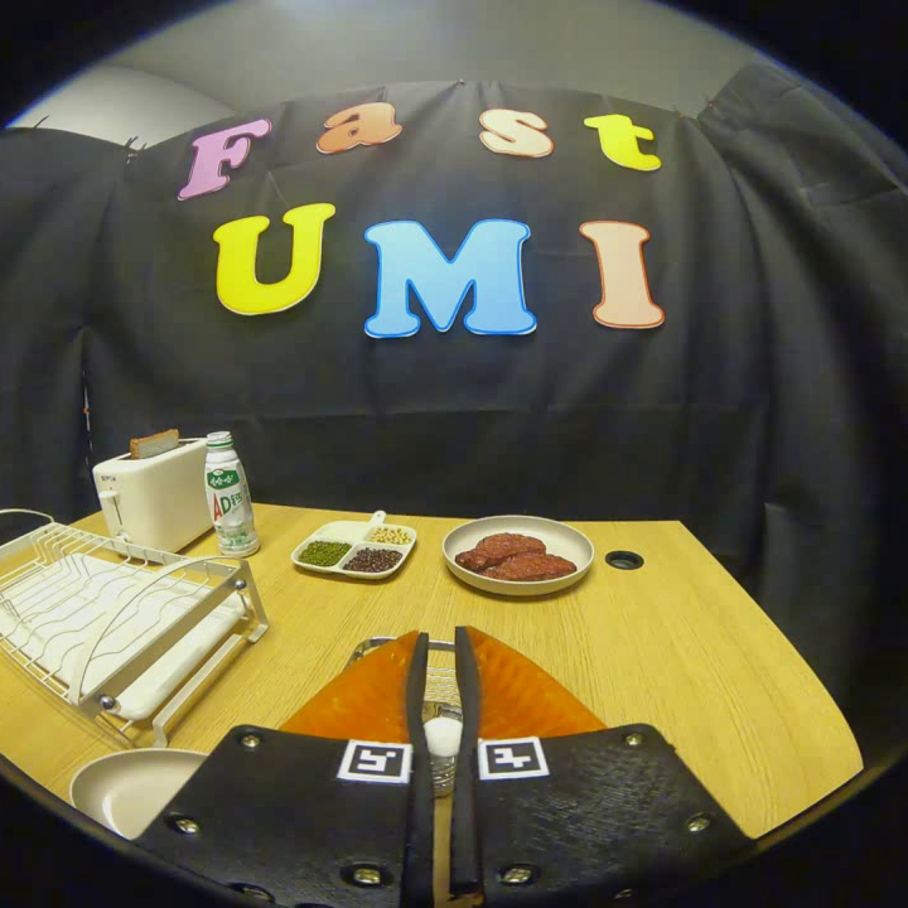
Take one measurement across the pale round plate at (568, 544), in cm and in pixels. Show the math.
Actual span ~ 20.0 cm
Edges: (444, 556), (594, 556)
Span in pixels = 594 - 444 = 150 px
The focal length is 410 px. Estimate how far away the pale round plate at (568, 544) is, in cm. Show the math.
Depth = focal length * actual span / span in pixels = 410 * 20.0 / 150 = 54.7 cm
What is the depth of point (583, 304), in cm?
74.1
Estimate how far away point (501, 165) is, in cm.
67.5
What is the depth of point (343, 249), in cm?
73.5
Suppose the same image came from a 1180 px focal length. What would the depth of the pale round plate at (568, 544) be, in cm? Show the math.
Depth = focal length * actual span / span in pixels = 1180 * 20.0 / 150 = 157.3 cm
